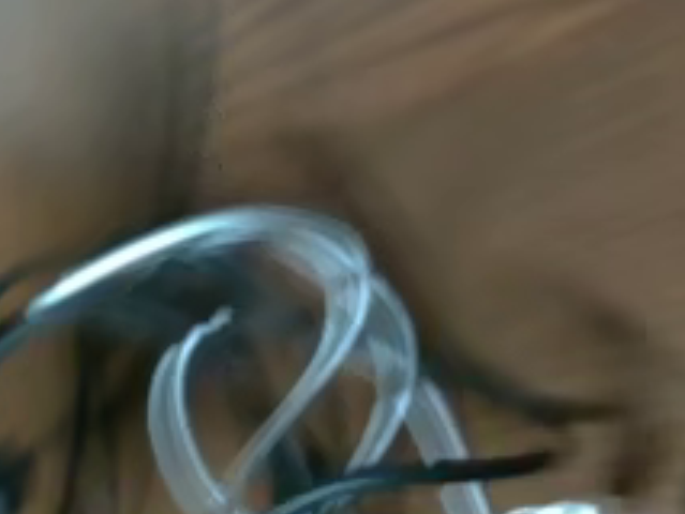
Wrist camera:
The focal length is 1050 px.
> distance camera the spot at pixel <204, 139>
It's 37.6 centimetres away.
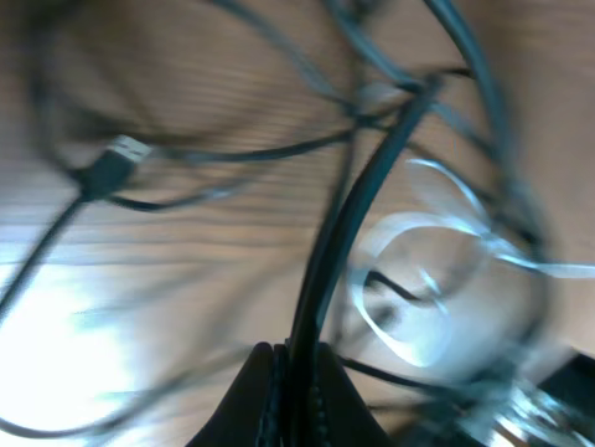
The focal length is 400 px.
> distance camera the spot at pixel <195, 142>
It's 20.7 centimetres away.
